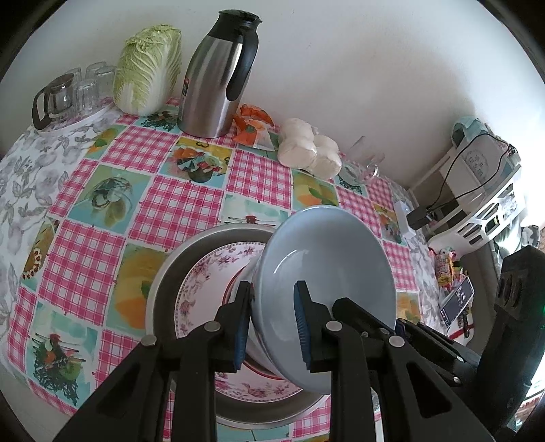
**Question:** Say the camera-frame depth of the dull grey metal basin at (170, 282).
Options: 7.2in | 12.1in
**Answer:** 7.2in

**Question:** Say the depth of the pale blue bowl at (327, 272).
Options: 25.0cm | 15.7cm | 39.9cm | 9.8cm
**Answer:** 15.7cm

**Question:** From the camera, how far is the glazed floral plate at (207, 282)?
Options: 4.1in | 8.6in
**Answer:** 8.6in

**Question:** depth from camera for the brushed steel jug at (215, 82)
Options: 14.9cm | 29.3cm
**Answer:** 29.3cm

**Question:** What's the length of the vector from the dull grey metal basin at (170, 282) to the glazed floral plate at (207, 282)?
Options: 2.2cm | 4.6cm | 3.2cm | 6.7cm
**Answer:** 4.6cm

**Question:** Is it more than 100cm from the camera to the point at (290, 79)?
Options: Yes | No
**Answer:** No

